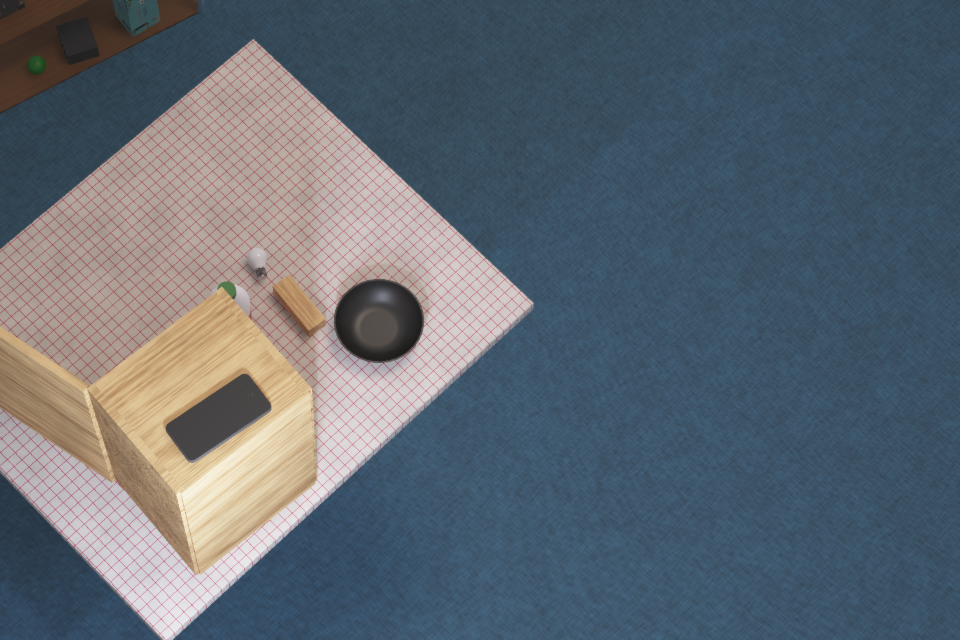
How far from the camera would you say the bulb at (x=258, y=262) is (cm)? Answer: 398cm.
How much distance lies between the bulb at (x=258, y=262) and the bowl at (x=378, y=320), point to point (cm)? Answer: 22cm.
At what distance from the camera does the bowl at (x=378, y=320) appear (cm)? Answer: 398cm.
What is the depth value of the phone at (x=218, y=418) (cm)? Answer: 345cm.
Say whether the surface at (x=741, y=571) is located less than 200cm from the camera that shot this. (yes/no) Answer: No.
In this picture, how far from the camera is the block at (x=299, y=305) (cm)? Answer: 395cm.
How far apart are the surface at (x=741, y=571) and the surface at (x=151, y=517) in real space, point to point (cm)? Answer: 144cm.
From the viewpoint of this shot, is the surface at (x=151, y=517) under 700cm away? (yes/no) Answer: Yes.
